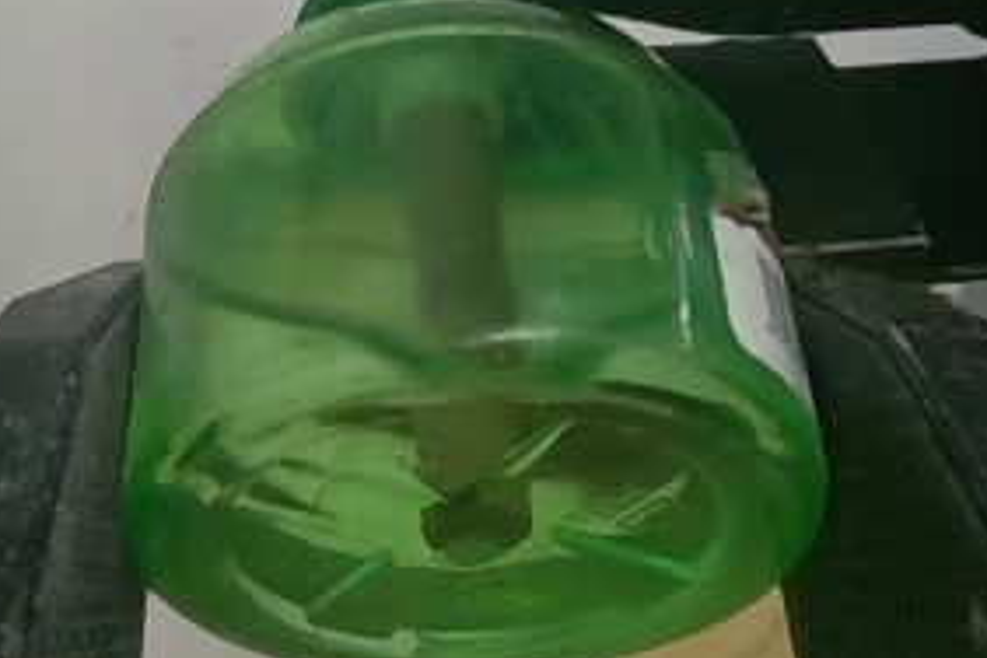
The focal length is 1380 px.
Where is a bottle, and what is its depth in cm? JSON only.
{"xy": [470, 393], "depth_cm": 7.1}
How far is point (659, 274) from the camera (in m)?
0.07
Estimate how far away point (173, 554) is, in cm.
8.0
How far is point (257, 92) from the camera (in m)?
0.09
